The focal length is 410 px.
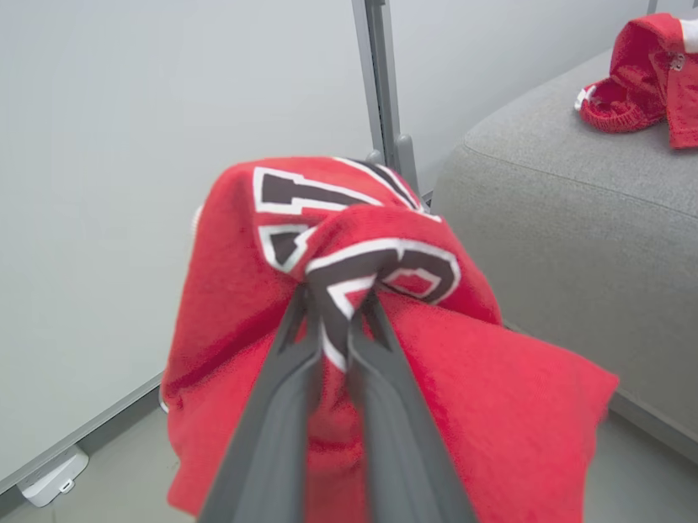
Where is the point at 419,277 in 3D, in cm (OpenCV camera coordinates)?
(1.7, 0.4, 9.9)

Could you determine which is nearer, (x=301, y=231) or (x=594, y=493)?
(x=301, y=231)

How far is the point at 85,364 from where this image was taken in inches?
22.30

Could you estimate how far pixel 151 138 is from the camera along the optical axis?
1.663 feet

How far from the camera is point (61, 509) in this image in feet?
1.92

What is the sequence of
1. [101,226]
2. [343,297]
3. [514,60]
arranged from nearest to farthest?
[343,297]
[101,226]
[514,60]

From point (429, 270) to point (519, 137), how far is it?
0.44 m

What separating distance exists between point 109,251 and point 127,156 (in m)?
0.13

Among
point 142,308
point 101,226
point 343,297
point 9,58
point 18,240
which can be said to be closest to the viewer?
point 343,297

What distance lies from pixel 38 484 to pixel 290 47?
0.74m

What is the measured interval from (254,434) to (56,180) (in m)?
0.52

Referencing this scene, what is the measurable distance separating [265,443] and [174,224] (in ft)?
1.85

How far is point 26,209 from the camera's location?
0.45 metres

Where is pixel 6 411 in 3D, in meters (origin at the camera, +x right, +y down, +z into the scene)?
(-0.452, 0.199, 0.521)

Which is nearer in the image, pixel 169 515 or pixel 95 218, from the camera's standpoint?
pixel 95 218

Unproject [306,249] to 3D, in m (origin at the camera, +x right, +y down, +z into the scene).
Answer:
(-0.009, -0.003, 0.087)

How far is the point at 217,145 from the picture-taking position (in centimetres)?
56.6

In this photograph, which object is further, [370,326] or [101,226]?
[101,226]

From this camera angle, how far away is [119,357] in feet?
1.96

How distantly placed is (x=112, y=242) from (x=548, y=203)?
526mm

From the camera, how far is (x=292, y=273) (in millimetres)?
90

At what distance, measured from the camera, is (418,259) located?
0.09 meters

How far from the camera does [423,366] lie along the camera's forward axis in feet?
0.31
